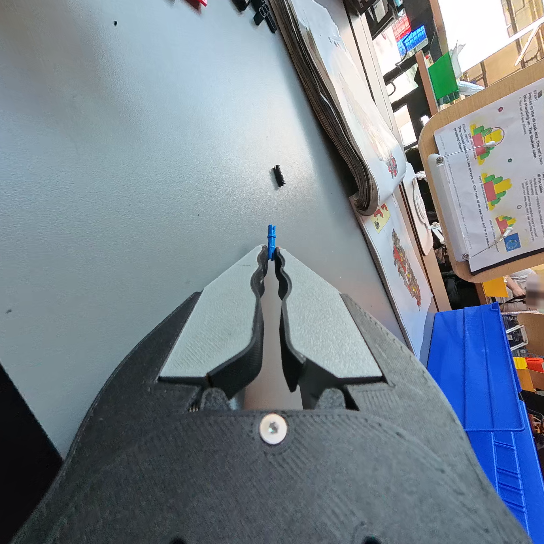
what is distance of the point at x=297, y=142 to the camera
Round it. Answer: 0.22 meters.
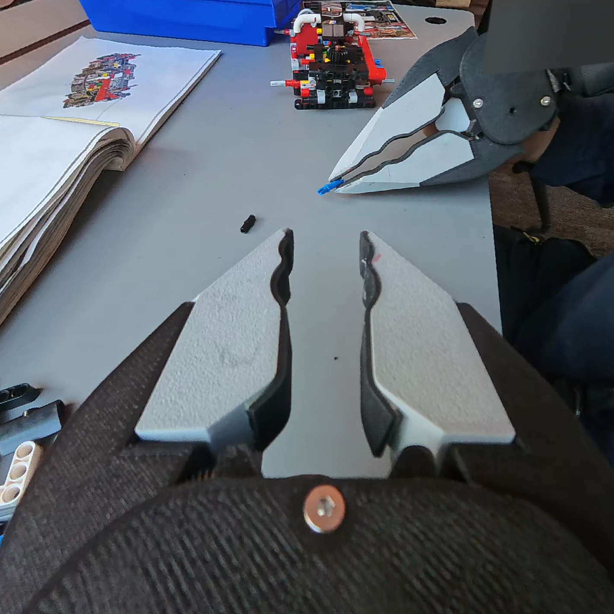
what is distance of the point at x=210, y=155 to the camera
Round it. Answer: 0.30 meters.
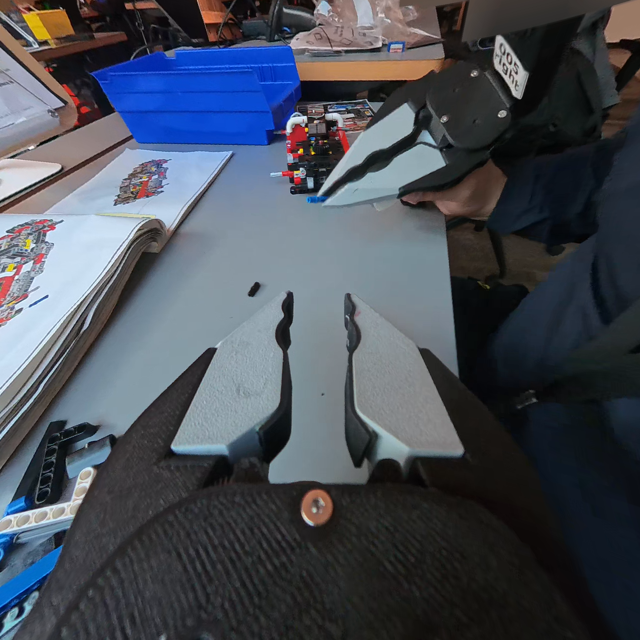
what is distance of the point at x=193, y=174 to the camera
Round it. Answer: 0.41 meters.
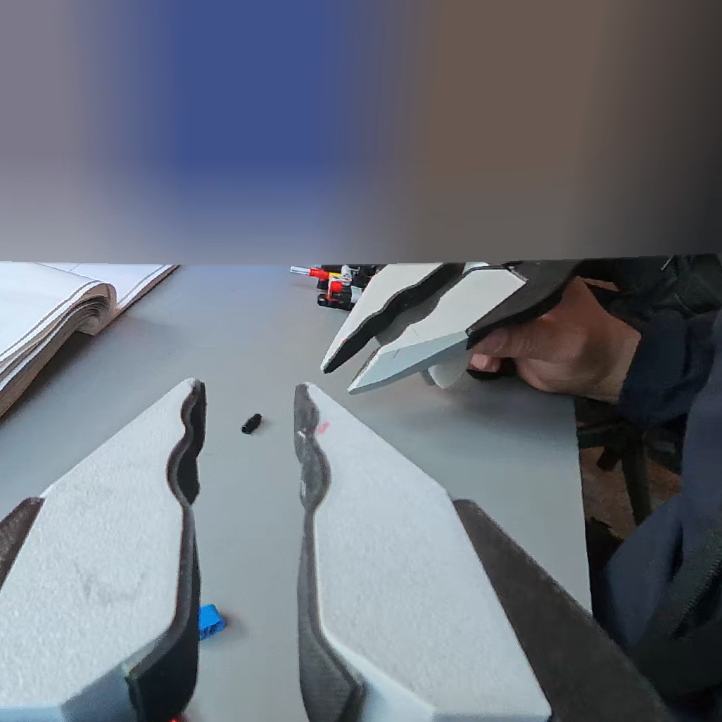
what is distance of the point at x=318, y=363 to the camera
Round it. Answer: 0.38 meters.
